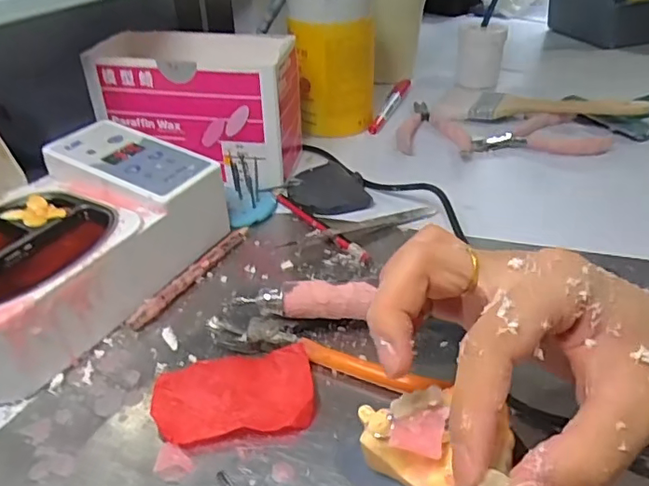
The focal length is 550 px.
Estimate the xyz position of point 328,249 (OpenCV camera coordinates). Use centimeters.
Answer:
(0.3, 0.4, 38.7)

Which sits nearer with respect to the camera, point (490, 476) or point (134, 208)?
point (490, 476)

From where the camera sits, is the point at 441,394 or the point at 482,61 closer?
the point at 441,394

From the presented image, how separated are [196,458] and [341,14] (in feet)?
1.29

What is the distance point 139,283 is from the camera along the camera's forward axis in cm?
33.3

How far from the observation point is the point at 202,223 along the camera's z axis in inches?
15.11

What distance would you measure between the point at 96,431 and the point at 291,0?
393 millimetres

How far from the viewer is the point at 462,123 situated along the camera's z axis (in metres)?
0.56

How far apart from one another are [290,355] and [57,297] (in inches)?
4.91

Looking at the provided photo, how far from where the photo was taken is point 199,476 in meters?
0.25

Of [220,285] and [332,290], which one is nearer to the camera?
[332,290]

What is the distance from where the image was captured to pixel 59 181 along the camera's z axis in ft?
1.21

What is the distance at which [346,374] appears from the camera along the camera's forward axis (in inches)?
11.52

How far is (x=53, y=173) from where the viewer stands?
37.3 cm

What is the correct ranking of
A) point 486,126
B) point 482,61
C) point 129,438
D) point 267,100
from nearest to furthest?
point 129,438 → point 267,100 → point 486,126 → point 482,61

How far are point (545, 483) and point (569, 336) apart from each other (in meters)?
0.05

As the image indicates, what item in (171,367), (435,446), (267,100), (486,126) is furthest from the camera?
(486,126)

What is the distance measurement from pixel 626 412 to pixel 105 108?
0.41 meters

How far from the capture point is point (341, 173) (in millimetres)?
466

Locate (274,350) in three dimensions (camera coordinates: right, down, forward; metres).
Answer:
(-0.028, 0.060, 0.304)

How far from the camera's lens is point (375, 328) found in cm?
19.2

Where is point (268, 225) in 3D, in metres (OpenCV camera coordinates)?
(-0.043, -0.013, 0.416)

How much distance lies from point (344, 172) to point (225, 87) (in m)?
0.12
